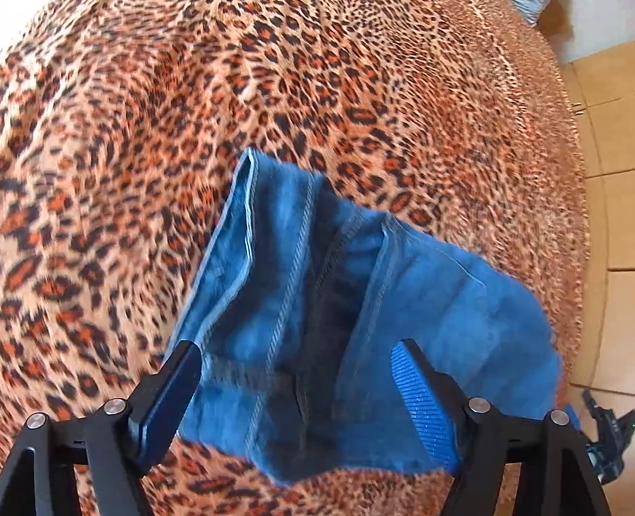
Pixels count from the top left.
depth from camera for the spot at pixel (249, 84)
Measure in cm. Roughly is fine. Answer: It's 20 cm away.
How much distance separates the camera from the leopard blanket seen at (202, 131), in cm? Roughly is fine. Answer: About 18 cm.
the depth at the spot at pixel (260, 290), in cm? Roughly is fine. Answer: It's 17 cm away.
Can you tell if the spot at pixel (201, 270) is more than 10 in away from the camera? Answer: No.
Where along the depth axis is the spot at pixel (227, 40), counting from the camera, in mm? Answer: Roughly 190 mm.
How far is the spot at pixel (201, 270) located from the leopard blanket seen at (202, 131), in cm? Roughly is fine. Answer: That's roughly 9 cm.
